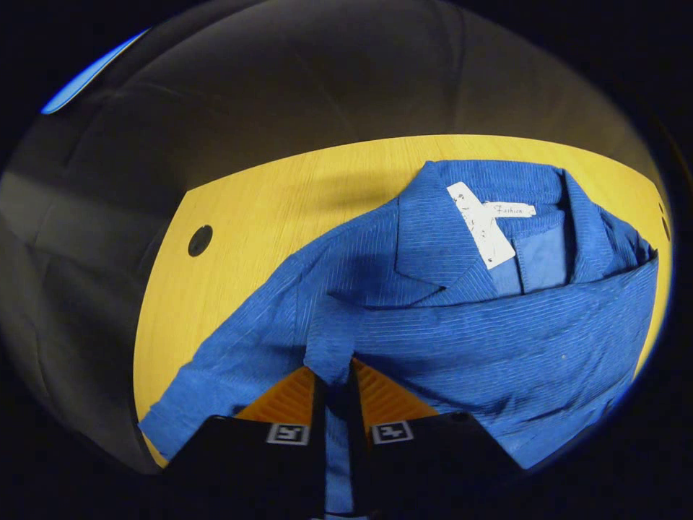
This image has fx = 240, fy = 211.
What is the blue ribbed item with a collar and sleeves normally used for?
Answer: It is normally worn on the upper body as clothing.
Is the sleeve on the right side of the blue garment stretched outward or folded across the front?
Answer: It is folded across the front.
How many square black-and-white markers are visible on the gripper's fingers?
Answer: There are two square black-and-white markers on the gripper's fingers.
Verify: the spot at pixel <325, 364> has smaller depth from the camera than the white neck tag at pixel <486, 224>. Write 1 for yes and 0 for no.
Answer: 1
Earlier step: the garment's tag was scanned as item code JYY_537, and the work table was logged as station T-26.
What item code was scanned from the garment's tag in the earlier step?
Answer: The scanned item code was JYY_537.
